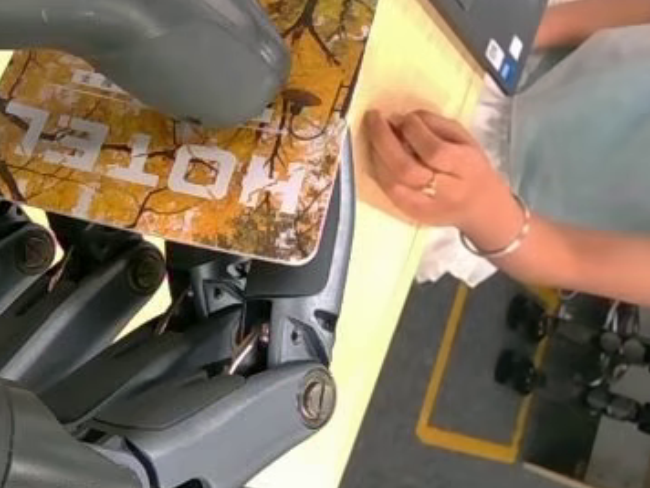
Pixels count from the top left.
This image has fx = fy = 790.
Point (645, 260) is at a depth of 80.9 cm.
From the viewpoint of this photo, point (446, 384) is 220.3 cm away.
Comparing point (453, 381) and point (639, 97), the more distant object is point (453, 381).
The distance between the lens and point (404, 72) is 57.4 cm.
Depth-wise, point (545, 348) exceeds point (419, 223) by 195.1 cm.
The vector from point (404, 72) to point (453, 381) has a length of 174.9 cm.
